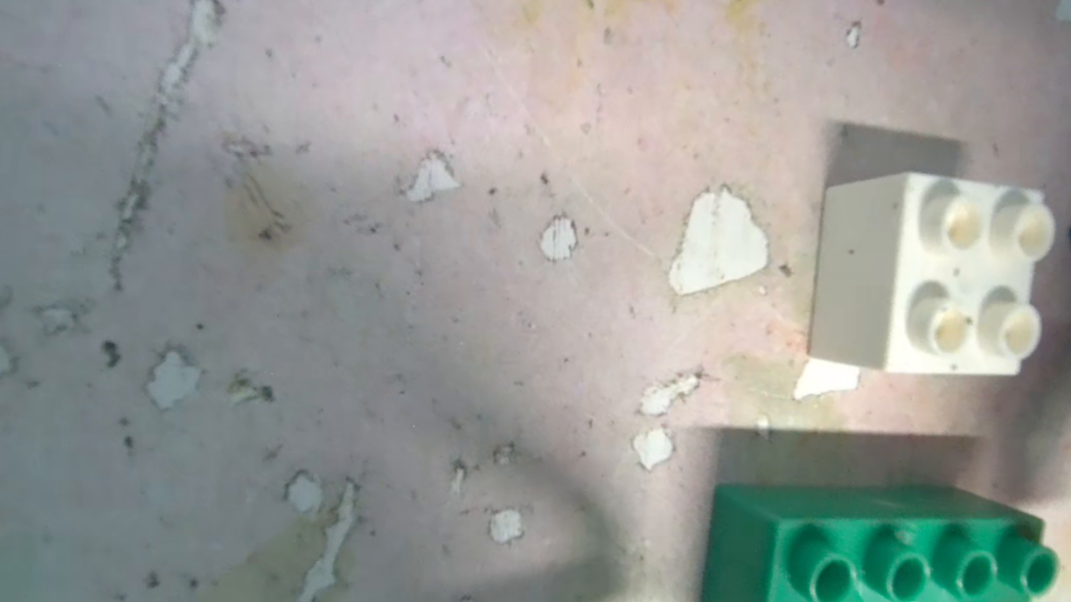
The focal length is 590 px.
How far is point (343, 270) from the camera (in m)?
0.092
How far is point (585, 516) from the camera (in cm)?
10.8
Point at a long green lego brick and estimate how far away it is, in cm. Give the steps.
Pixel: (870, 591)
Edges: (703, 593), (1039, 596)
Span in the image = sqrt((1039 - 703)^2 + (596 - 593)^2) = 336 px
Real span ≈ 6.6 cm
Depth = focal length * real span / span in the image = 590 * 6.6 / 336 = 11.6 cm
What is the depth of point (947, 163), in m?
0.122
